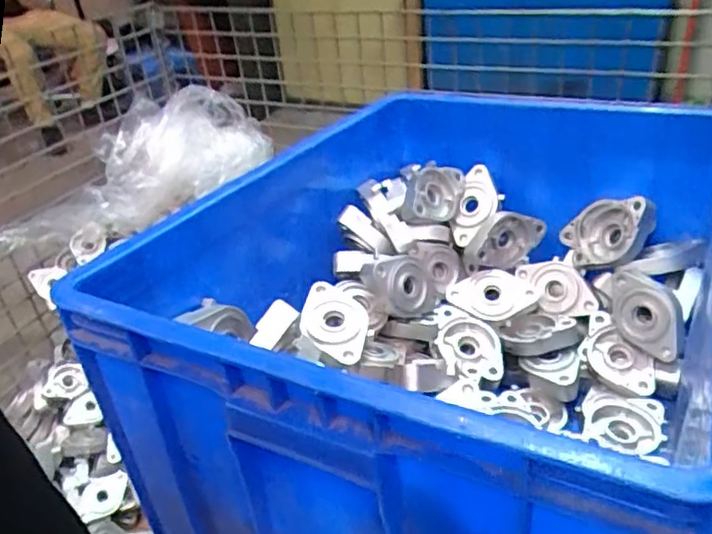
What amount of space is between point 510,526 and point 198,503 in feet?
0.859

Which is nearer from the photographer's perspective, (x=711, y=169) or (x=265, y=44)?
(x=711, y=169)

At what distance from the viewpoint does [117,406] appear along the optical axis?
45.3 cm

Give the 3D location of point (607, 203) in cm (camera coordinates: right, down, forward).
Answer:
(28.7, -7.2, 69.4)

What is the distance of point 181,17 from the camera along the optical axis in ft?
4.285

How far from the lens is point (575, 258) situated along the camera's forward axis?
0.697m

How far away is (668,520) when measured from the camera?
24.7 cm

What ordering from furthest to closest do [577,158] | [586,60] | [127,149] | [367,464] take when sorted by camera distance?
[127,149] > [586,60] > [577,158] > [367,464]

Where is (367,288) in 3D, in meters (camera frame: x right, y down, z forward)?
(0.012, 0.023, 0.642)

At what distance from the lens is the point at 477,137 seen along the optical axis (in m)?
0.751

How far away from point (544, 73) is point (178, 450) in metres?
1.025

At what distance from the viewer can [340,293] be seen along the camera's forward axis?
2.017ft

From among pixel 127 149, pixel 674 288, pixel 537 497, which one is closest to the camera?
pixel 537 497

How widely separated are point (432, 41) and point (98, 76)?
26.73 inches

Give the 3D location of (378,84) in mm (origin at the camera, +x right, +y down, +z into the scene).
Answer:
(44, -360, 1213)

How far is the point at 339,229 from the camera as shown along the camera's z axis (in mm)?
667

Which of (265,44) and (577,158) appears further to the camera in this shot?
(265,44)

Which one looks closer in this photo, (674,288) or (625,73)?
(674,288)

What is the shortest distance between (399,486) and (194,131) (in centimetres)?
110.0

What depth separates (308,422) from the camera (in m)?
0.327

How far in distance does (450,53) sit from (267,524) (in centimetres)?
89.2

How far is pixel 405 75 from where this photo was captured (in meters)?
1.243

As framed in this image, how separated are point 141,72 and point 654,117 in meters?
1.124
